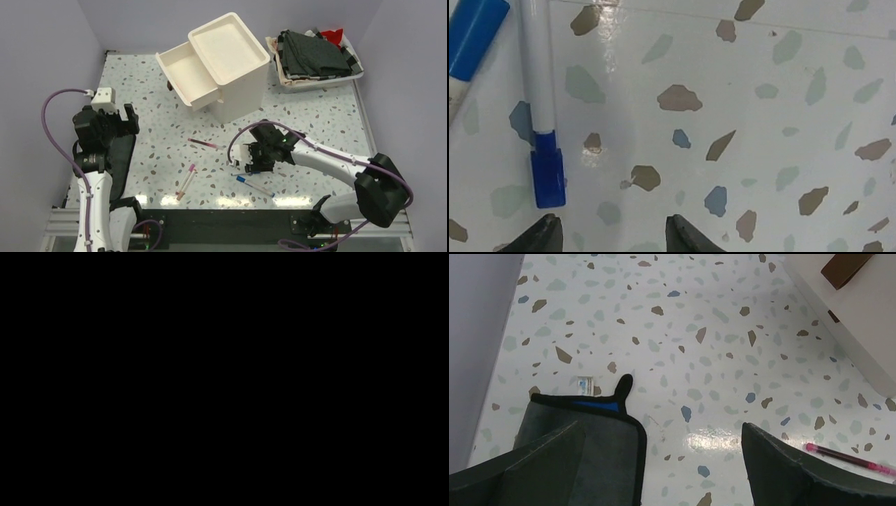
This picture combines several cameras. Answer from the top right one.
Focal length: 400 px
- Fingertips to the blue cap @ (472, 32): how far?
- 8.3cm
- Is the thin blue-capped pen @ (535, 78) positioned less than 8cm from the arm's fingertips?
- Yes
